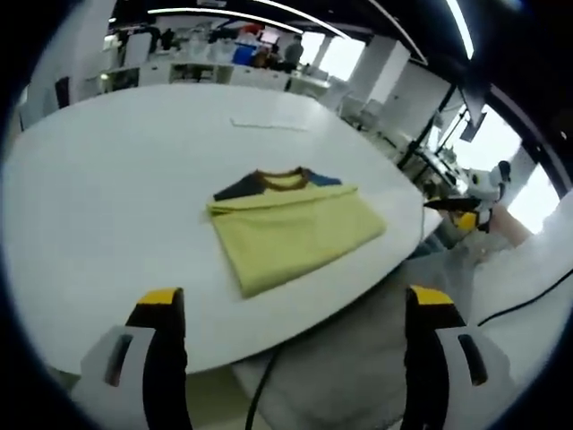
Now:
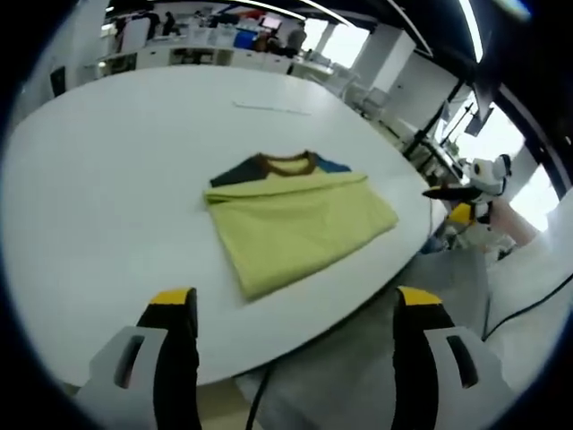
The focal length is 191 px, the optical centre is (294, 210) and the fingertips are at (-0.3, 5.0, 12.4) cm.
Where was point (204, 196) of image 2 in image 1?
[208, 209]
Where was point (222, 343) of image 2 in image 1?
[220, 333]
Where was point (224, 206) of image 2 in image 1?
[226, 217]
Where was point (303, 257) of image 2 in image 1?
[296, 260]
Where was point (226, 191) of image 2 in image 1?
[228, 204]
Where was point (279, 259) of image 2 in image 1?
[275, 261]
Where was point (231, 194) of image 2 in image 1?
[232, 207]
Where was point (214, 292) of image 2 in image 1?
[213, 290]
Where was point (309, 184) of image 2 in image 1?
[302, 197]
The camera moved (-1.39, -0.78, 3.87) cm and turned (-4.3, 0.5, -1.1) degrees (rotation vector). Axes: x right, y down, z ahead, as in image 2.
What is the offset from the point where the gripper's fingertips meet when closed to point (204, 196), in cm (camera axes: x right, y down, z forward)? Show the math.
In image 1: (208, 209)
Lens distortion: small
With the camera's turn undone = (208, 209) rotated by (4.3, -0.5, 1.1) degrees = (206, 193)
Disparity in y = 193 - 196 = -3 px, too small to triangulate
Estimated depth ≈ 25.1 cm
Right of the camera ≈ -12.8 cm
Down from the camera ≈ -2.0 cm
From the fingertips = (right, down, depth) - fingertips = (-12.8, -2.0, 25.1) - (-0.3, 5.0, 12.4) = (-12.5, -7.0, 12.7) cm
Between the fingers? no
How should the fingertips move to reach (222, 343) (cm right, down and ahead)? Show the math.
In image 1: (220, 333)
Lens distortion: too large to triangulate
Estimated depth ≈ 15.4 cm
Right of the camera ≈ -7.6 cm
Down from the camera ≈ 14.0 cm
From the fingertips = (right, down, depth) - fingertips = (-7.6, 14.0, 15.4) - (-0.3, 5.0, 12.4) = (-7.3, 9.0, 3.0) cm
Between the fingers? no
